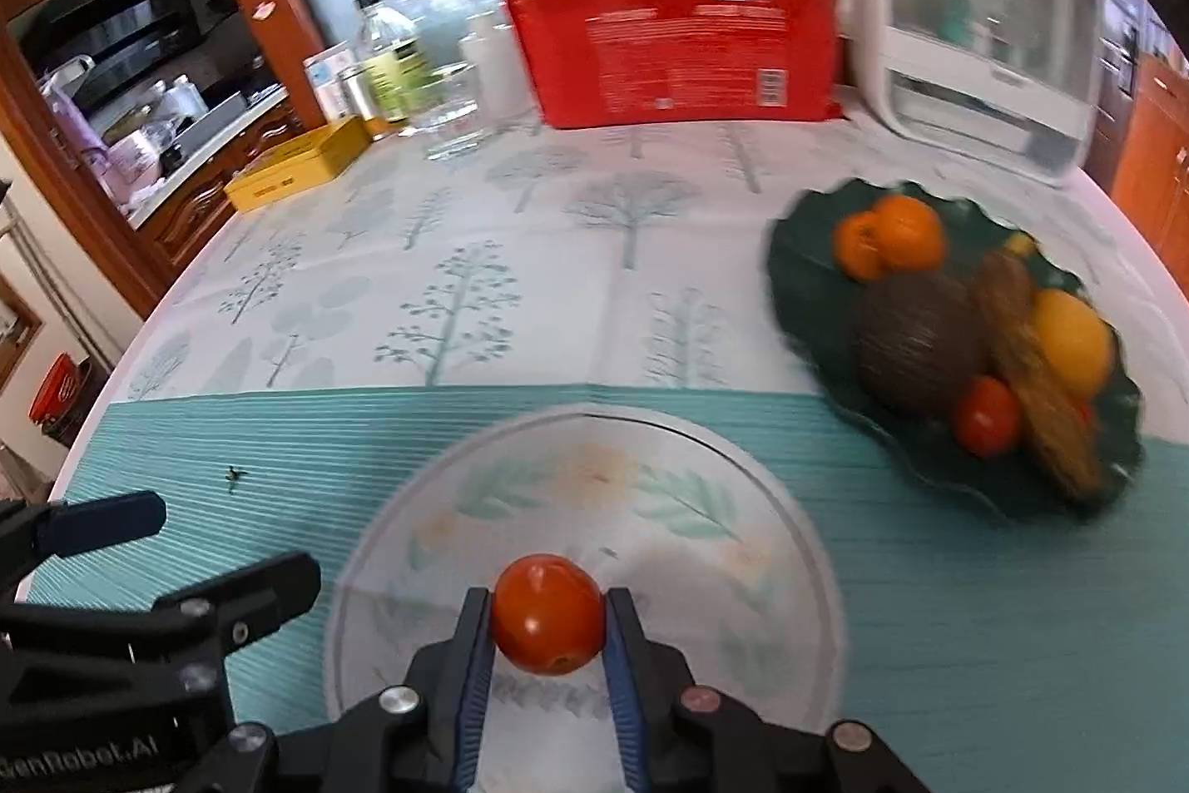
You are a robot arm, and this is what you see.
Q: Quick one: is the dark green leaf-shaped dish seen at (815, 301) farther from the lens than the red tomato seen at (547, 612), or closer?
A) closer B) farther
A: B
Q: Does the red tomato seen at (547, 612) exceed the width that fits between gripper fingers opened to 0.06 m?
A) No B) Yes
A: A
Q: Left or right: which way does the red tomato seen at (547, 612) travel to reach the dark green leaf-shaped dish seen at (815, 301) in this shot?
A) left B) right
A: B
Q: Relative to where the plate seen at (653, 503) is, is the red tomato seen at (547, 612) closer to the lens or farther from it?
A) farther B) closer
A: B
Q: Does the dark green leaf-shaped dish seen at (815, 301) need to move down or up in the image so that it reaches the red tomato seen at (547, 612)?
A) down B) up
A: A
